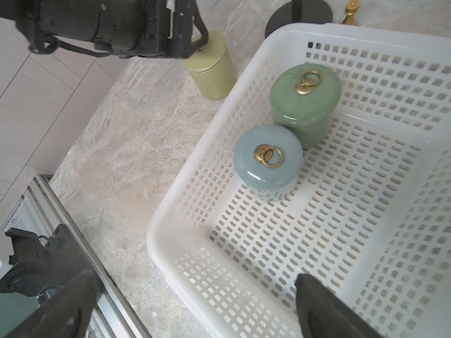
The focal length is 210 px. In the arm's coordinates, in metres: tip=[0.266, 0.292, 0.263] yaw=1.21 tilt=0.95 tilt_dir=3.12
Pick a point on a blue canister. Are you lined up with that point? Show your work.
Blue canister: pixel (268, 155)
Where the gripper would land, going straight down: (268, 266)
Gap right in the image ≈ 0.027 m
Gap up in the image ≈ 0.115 m
Image right, in the arm's axes = (cos(yaw), sin(yaw)) = (cos(1.21), sin(1.21)) = (0.353, 0.936)
Image up, in the arm's axes = (-sin(yaw), cos(yaw)) = (-0.936, 0.353)
Move = gap right · image right + gap up · image up = 0.027 · (0.353, 0.936) + 0.115 · (-0.936, 0.353) = (-0.098, 0.066) m
Target = tip + move = (0.266, 0.292) + (-0.098, 0.066) = (0.168, 0.358) m
Length of the move = √((-0.098)² + 0.066²) = 0.118 m
Lined up (within 0.02 m)? 0.118 ≥ 0.02, so no
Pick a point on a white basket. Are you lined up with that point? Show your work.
White basket: pixel (388, 221)
Where the gripper would land, going straight down: (268, 266)
Gap right in the image ≈ 0.147 m
Gap up in the image ≈ 0.049 m
Image right, in the arm's axes = (cos(yaw), sin(yaw)) = (cos(1.21), sin(1.21)) = (0.353, 0.936)
Image up, in the arm's axes = (-sin(yaw), cos(yaw)) = (-0.936, 0.353)
Move = gap right · image right + gap up · image up = 0.147 · (0.353, 0.936) + 0.049 · (-0.936, 0.353) = (0.006, 0.155) m
Target = tip + move = (0.266, 0.292) + (0.006, 0.155) = (0.272, 0.447) m
Length of the move = √(0.006² + 0.155²) = 0.155 m
Lined up (within 0.02 m)? 0.155 ≥ 0.02, so no
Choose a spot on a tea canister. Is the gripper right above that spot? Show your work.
Tea canister: pixel (305, 94)
Where the gripper would land, going straight down: (268, 266)
Gap right in the image ≈ 0.079 m
Gap up in the image ≈ 0.181 m
Image right, in the arm's axes = (cos(yaw), sin(yaw)) = (cos(1.21), sin(1.21)) = (0.353, 0.936)
Image up, in the arm's axes = (-sin(yaw), cos(yaw)) = (-0.936, 0.353)
Move = gap right · image right + gap up · image up = 0.079 · (0.353, 0.936) + 0.181 · (-0.936, 0.353) = (-0.142, 0.138) m
Target = tip + move = (0.266, 0.292) + (-0.142, 0.138) = (0.124, 0.430) m
Length of the move = √((-0.142)² + 0.138²) = 0.198 m
Lined up (within 0.02 m)? 0.198 ≥ 0.02, so no
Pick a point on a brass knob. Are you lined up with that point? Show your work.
Brass knob: pixel (353, 5)
Where the gripper would land, going straight down: (268, 266)
Gap right in the image ≈ 0.176 m
Gap up in the image ≈ 0.344 m
Image right, in the arm's axes = (cos(yaw), sin(yaw)) = (cos(1.21), sin(1.21)) = (0.353, 0.936)
Image up, in the arm's axes = (-sin(yaw), cos(yaw)) = (-0.936, 0.353)
Move = gap right · image right + gap up · image up = 0.176 · (0.353, 0.936) + 0.344 · (-0.936, 0.353) = (-0.260, 0.286) m
Target = tip + move = (0.266, 0.292) + (-0.260, 0.286) = (0.006, 0.578) m
Length of the move = √((-0.260)² + 0.286²) = 0.387 m
Lined up (within 0.02 m)? 0.387 ≥ 0.02, so no
